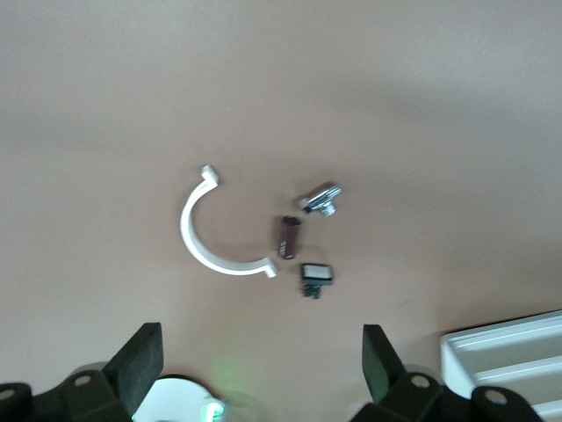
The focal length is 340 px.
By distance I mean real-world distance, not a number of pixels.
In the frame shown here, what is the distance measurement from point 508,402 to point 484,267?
1.833 feet

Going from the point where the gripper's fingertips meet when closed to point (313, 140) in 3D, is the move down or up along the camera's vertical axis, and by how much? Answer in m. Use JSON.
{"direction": "up", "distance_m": 0.164}

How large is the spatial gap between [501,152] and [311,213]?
11.26 inches

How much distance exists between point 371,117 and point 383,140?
0.122 feet

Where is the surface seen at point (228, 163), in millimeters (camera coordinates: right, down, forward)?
(-77, -72, 477)

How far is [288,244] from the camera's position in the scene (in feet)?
1.679

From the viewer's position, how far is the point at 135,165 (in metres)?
0.473

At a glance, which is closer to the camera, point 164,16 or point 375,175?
point 164,16

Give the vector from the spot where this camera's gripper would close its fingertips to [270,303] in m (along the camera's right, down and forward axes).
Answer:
(-0.012, 0.092, 0.428)

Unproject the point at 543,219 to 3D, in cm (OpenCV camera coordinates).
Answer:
(41.2, 0.7, 53.6)

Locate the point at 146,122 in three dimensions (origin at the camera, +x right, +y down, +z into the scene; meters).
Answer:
(-0.182, -0.122, 0.448)

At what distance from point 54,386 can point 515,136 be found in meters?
0.919

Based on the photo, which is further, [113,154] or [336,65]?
[113,154]

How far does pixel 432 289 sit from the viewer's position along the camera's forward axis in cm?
59.1

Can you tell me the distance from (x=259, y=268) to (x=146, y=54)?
0.332 meters

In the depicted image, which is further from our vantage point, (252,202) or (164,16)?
(252,202)

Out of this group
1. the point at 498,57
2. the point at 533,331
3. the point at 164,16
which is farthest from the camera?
the point at 533,331

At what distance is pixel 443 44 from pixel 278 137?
234mm

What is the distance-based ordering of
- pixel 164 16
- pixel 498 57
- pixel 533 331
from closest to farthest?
1. pixel 164 16
2. pixel 498 57
3. pixel 533 331

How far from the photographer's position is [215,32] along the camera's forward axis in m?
0.403

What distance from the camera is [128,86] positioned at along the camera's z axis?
42.7cm

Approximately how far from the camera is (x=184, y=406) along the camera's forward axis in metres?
0.633

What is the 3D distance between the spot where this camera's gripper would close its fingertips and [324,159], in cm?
35.1

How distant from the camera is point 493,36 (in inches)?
16.34

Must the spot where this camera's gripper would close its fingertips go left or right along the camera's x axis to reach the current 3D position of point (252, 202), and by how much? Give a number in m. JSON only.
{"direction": "left", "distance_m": 0.036}

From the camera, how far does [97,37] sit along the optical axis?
1.318 feet

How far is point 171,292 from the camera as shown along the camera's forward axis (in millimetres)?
574
